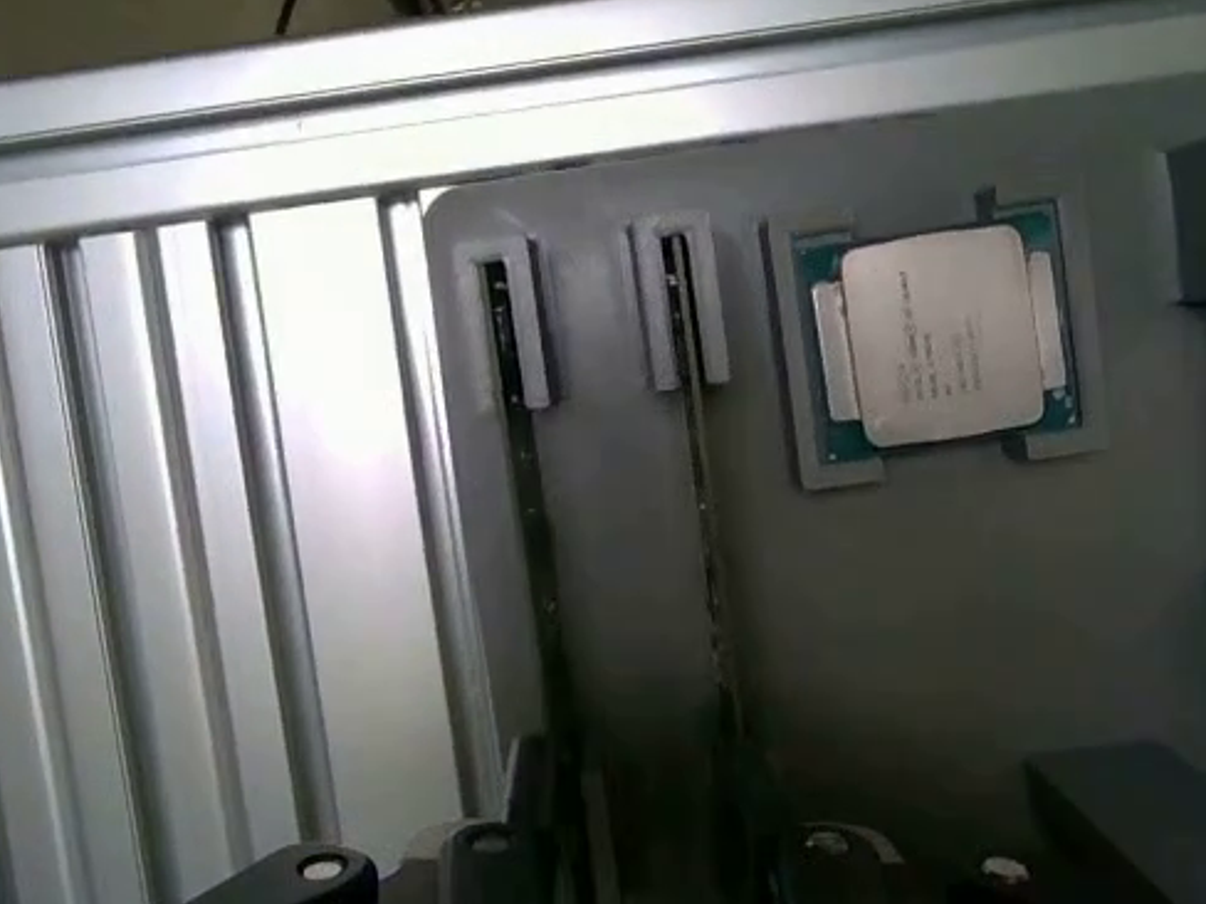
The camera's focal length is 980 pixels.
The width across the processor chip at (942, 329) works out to 3.8 cm.
